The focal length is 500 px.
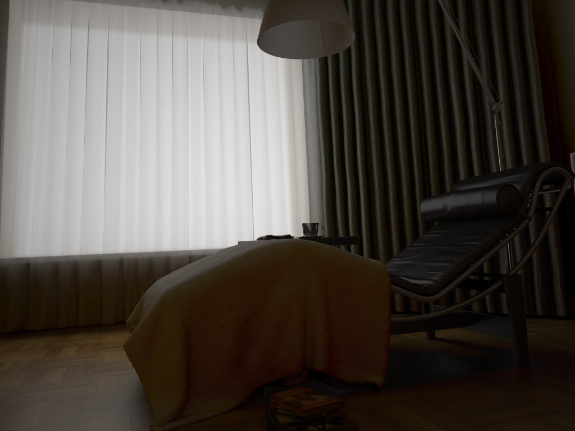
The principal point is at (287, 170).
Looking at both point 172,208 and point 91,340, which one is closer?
point 91,340

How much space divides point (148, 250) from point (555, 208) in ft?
7.91

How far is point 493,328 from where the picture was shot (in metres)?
2.02

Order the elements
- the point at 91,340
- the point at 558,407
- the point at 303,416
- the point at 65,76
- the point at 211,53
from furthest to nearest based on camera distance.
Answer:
1. the point at 211,53
2. the point at 65,76
3. the point at 91,340
4. the point at 558,407
5. the point at 303,416

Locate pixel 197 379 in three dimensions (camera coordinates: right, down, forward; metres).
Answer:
(-0.27, 0.64, 1.52)

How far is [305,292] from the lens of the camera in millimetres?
1640

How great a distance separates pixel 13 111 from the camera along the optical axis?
317 centimetres

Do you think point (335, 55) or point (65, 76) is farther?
point (335, 55)

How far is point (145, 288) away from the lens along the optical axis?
3.24 metres

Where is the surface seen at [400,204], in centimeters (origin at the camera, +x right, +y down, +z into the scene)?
(78, 23, 342)

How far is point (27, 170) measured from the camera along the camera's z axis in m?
3.15

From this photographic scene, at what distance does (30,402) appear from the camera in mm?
1681

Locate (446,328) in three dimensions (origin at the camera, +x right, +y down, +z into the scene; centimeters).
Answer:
(69, 68, 215)

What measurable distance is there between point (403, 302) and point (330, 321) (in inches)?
69.2

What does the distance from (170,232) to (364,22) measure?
80.0 inches

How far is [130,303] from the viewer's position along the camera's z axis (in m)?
3.21

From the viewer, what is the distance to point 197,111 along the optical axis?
11.6 feet

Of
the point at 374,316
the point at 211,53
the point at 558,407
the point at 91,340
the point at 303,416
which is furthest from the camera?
the point at 211,53

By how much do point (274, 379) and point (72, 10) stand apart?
288 cm

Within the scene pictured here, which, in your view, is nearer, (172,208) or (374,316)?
(374,316)

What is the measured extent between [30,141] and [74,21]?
34.4 inches

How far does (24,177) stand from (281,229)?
5.65 ft

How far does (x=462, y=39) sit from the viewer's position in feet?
8.80
